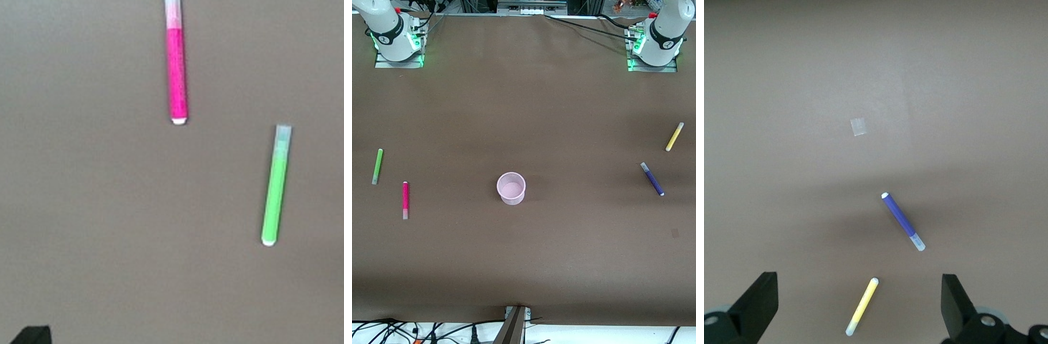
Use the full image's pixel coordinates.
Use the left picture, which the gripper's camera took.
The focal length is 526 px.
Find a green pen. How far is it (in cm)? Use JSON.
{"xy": [275, 184], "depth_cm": 56.1}
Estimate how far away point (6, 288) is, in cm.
59.2
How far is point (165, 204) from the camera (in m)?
0.574
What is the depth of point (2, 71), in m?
0.547
